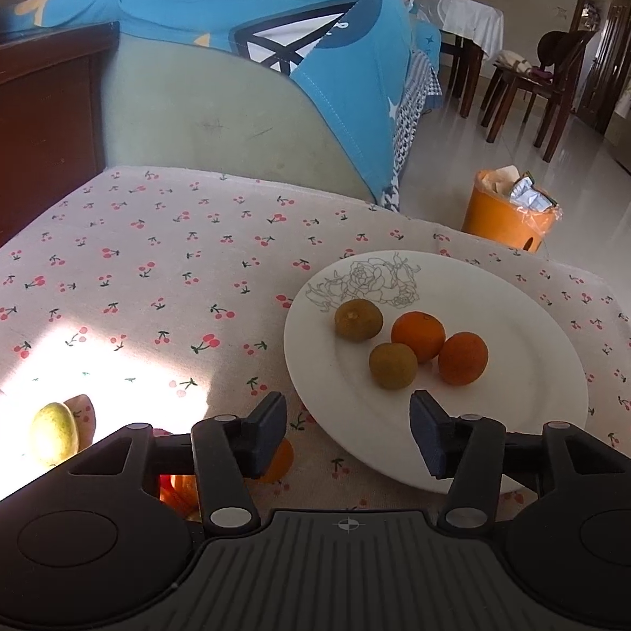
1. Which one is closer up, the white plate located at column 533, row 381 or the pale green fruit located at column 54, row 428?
That's the pale green fruit.
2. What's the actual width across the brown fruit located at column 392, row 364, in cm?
My estimate is 2.8 cm.
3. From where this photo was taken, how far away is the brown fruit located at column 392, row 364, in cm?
I'd say 22.2 cm.
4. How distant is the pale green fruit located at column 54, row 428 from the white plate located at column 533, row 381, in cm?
They're about 28.6 cm apart.
